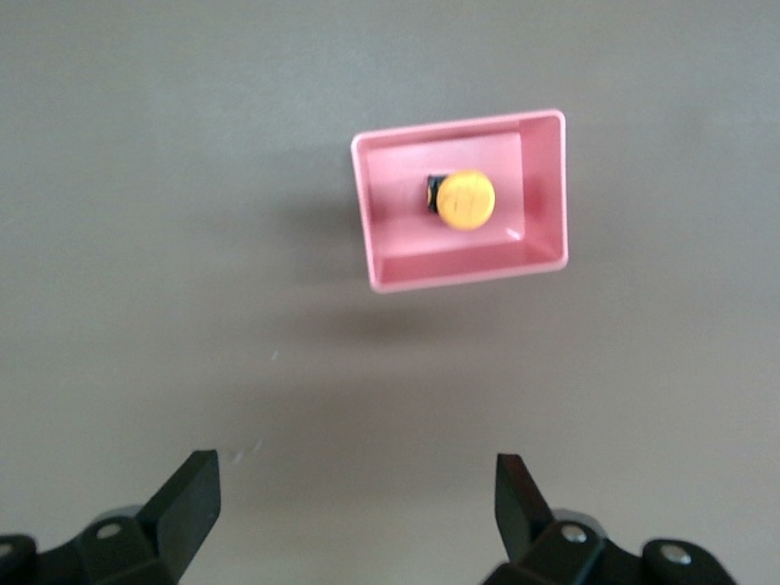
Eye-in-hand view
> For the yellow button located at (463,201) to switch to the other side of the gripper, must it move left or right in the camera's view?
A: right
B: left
B
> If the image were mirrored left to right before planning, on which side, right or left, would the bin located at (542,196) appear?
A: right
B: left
B
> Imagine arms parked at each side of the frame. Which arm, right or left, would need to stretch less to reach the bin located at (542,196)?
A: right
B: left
A
